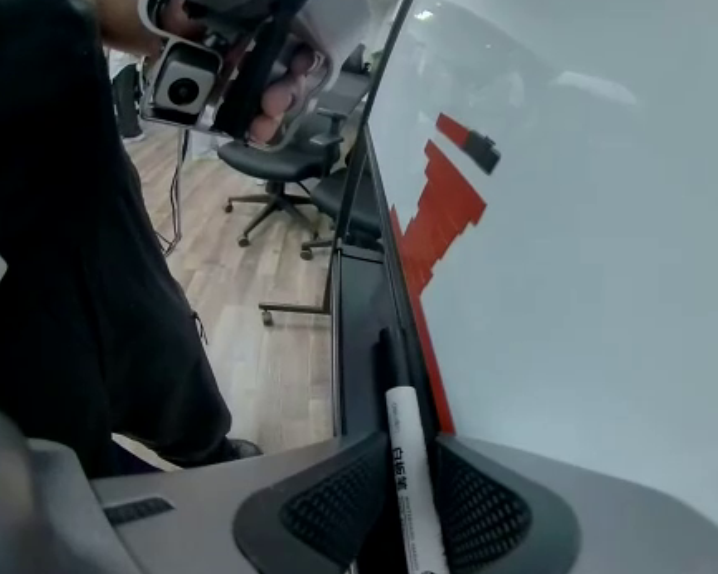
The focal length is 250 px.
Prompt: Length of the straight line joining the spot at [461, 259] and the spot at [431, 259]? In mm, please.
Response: 31

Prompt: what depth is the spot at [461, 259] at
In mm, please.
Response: 120

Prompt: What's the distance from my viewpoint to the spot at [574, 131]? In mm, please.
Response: 62

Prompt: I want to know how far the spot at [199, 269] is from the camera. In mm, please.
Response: 1352

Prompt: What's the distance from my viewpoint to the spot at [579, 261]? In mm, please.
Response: 58

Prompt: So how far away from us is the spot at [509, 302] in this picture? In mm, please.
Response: 84

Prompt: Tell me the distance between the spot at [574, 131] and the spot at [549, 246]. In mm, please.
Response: 45

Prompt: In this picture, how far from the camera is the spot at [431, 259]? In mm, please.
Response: 150

